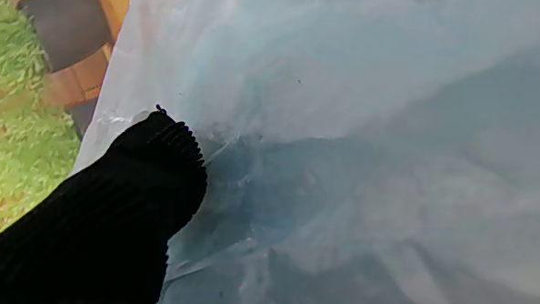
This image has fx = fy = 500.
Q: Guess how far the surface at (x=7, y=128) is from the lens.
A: The surface at (x=7, y=128) sits about 34.1 cm away.
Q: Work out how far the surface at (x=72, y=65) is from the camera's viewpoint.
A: 35.4 cm, roughly.
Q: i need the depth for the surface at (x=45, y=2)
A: 35.5 cm.
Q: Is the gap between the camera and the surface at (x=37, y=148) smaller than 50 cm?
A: Yes
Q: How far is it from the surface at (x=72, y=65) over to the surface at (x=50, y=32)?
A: They're about 2.9 cm apart.
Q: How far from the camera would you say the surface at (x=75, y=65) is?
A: Close to 35.4 cm.
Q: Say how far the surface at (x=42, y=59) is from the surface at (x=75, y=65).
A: Approximately 2.3 cm.
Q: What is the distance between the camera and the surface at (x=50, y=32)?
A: The camera is 35.3 cm from the surface at (x=50, y=32).
